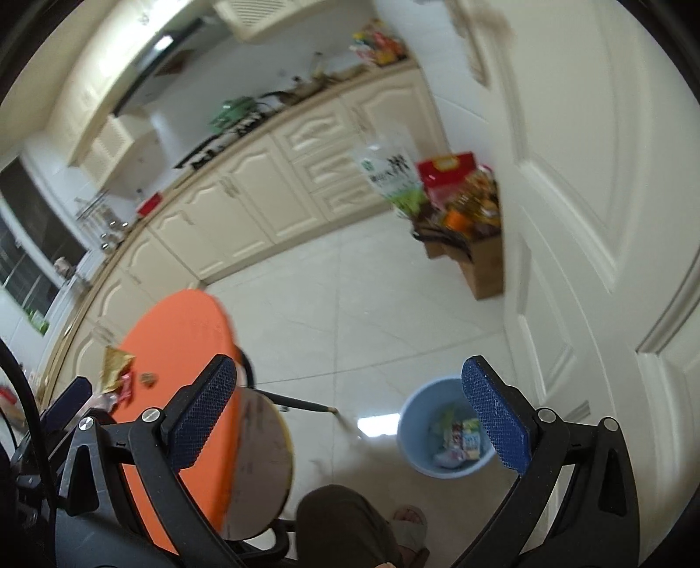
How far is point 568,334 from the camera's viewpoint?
0.906 ft

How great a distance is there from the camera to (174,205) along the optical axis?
141.0 centimetres

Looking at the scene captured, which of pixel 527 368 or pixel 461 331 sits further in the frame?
pixel 461 331

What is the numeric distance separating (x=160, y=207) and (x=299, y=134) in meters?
1.045

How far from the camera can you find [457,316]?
922mm

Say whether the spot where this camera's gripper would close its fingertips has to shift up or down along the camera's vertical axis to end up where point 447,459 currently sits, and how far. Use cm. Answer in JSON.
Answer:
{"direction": "down", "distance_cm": 42.9}

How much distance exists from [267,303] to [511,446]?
147.0 cm

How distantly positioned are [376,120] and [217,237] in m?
1.203

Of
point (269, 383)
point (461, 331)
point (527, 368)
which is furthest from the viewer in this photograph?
point (269, 383)

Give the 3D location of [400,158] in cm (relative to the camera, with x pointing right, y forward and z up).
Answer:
(25.2, 115.3, 58.4)

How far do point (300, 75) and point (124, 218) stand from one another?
6.146ft

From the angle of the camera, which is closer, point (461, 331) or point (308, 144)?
point (461, 331)

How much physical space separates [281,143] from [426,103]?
0.730 m

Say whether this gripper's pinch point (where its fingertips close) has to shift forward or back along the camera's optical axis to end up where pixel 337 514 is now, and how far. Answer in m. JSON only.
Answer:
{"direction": "forward", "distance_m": 0.167}

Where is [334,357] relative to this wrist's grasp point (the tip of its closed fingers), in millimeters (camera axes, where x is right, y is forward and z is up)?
(-51, 909, -256)

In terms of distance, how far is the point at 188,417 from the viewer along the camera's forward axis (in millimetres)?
68

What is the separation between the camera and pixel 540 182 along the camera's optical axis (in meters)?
0.264

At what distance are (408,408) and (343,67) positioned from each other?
1757mm

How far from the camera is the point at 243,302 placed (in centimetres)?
156.0

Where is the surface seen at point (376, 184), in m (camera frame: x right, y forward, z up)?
(0.146, 1.262, 0.484)

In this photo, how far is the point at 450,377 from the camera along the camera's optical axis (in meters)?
0.553

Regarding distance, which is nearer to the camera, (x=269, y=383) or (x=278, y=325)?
(x=269, y=383)

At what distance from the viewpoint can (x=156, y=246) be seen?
5.139 ft

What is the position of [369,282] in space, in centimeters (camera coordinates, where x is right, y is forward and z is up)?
(10.1, 122.3, 0.5)

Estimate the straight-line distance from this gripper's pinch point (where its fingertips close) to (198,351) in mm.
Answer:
265

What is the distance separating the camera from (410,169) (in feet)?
3.868

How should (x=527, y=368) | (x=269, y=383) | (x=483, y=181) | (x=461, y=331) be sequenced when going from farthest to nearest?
(x=269, y=383) → (x=461, y=331) → (x=483, y=181) → (x=527, y=368)
